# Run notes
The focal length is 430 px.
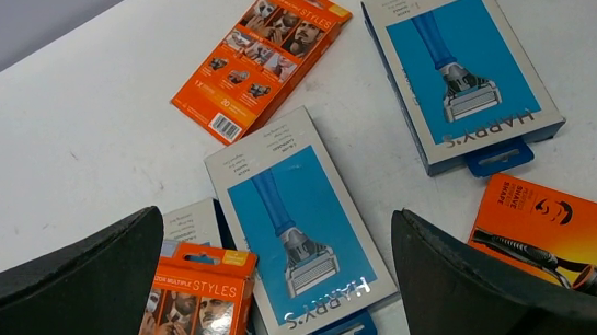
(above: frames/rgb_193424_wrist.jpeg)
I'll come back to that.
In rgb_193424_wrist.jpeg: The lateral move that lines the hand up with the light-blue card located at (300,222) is 0.010 m to the right.
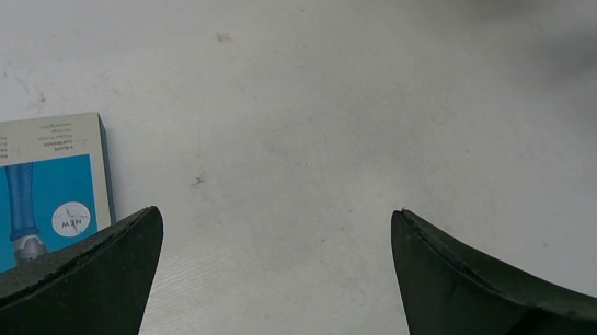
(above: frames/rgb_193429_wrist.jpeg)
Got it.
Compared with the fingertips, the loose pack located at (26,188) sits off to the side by 0.210 m to the left.
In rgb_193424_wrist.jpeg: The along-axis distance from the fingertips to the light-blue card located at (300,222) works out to 0.120 m.
